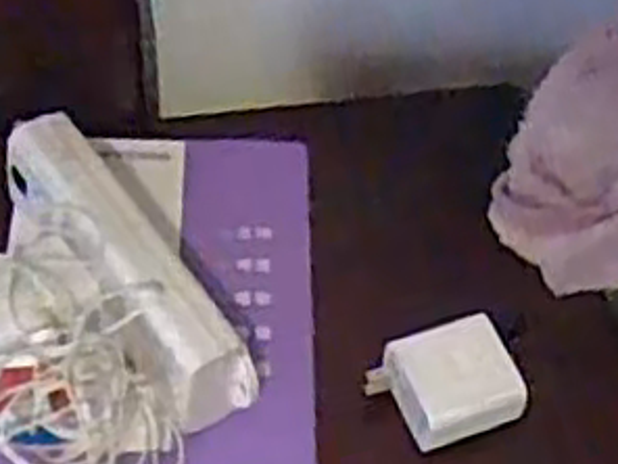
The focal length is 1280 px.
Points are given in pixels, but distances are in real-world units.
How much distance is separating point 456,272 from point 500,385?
3.12 inches

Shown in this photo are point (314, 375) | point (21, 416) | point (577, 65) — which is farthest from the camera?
point (314, 375)

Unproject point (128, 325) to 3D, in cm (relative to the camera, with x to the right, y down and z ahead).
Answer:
(-8.1, 4.2, 59.2)

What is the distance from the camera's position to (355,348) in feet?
2.182

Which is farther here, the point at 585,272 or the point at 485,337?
the point at 485,337

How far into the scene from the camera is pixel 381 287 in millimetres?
677

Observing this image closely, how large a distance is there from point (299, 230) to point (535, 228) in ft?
1.040

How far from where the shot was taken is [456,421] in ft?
2.026

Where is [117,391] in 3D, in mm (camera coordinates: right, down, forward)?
(-86, 72, 595)

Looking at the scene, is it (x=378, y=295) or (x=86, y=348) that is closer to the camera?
(x=86, y=348)

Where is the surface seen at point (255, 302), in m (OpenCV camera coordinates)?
(-0.027, 0.036, 0.675)

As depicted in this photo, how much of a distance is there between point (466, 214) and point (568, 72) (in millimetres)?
317

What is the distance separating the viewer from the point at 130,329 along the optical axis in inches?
23.32

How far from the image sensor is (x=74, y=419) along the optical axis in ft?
1.951

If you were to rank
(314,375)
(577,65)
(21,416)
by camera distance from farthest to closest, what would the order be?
(314,375) > (21,416) > (577,65)

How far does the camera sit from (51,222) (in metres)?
0.616

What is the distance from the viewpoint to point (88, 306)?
60.5 centimetres

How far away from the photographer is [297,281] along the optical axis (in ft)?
2.249

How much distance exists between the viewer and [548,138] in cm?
37.9

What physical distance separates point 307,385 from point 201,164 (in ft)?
0.456

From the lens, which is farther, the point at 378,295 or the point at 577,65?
the point at 378,295

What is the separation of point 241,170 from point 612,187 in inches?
14.20

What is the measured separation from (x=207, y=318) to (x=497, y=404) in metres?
0.147
